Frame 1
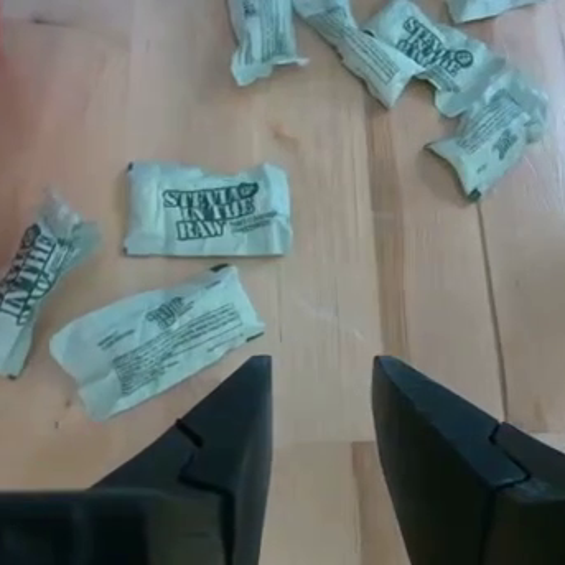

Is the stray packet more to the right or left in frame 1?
left

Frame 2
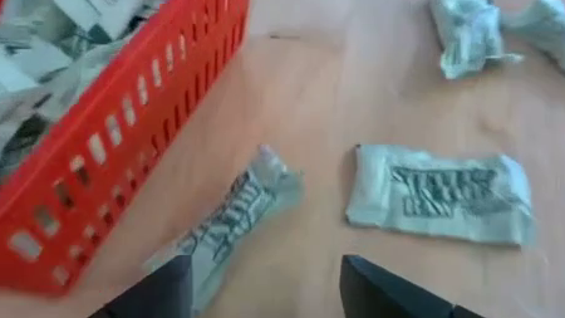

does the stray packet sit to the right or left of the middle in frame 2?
right

